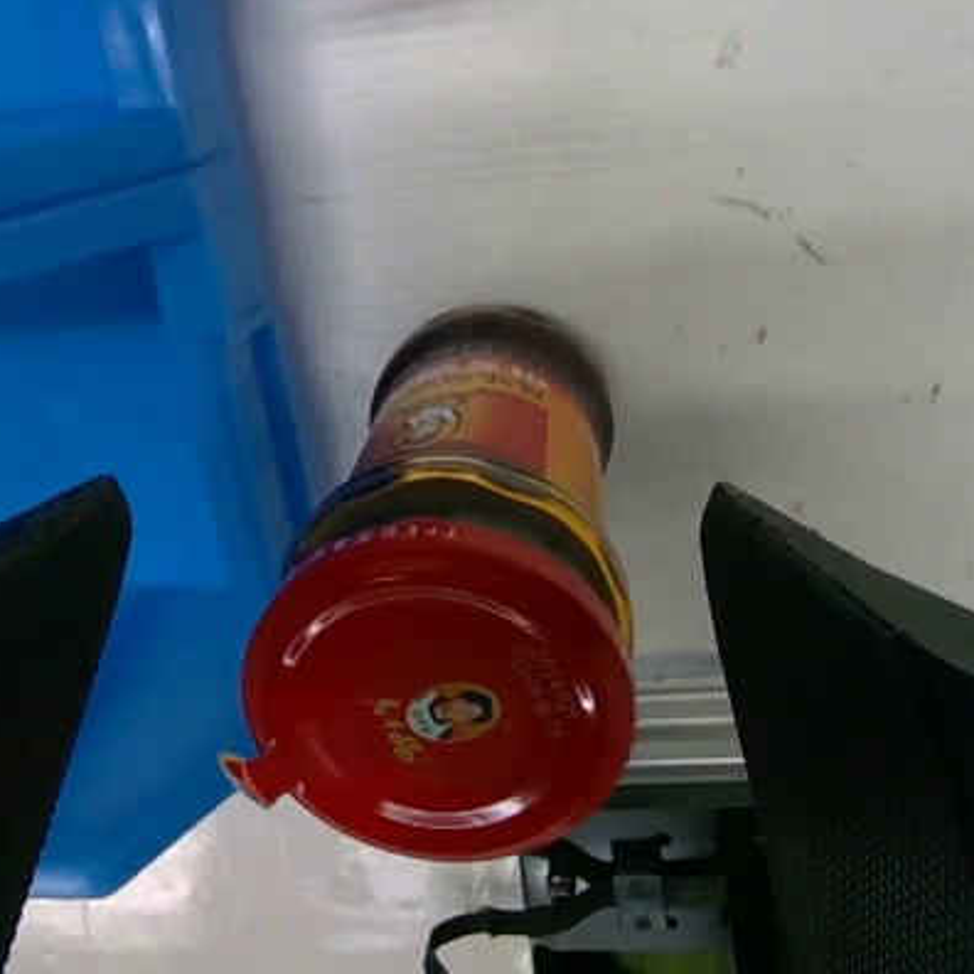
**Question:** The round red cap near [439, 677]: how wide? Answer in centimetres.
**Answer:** ~6.3 centimetres

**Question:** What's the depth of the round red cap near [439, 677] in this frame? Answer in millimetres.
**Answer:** ~153 millimetres

